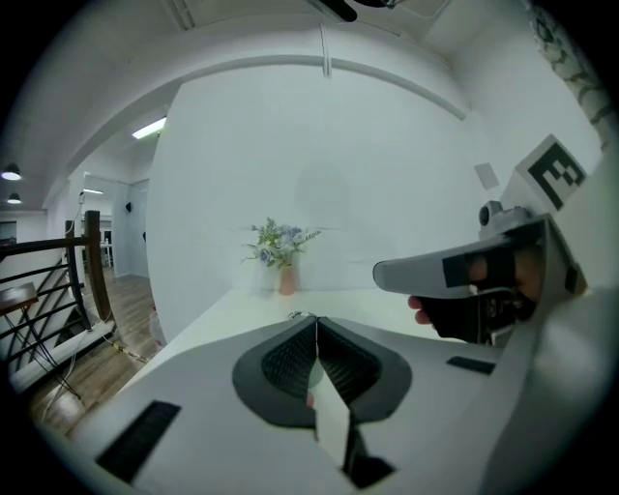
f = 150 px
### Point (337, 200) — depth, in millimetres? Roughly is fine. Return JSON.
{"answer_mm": 630}

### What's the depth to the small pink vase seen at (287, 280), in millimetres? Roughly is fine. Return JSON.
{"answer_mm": 605}

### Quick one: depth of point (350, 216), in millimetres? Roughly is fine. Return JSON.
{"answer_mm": 638}

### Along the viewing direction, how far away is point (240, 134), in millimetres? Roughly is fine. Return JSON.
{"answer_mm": 576}

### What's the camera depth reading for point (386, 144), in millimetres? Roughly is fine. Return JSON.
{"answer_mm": 622}

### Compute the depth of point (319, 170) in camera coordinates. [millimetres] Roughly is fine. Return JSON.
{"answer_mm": 615}

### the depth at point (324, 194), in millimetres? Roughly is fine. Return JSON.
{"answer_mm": 625}

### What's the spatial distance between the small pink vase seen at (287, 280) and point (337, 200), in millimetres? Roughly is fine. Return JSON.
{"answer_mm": 412}

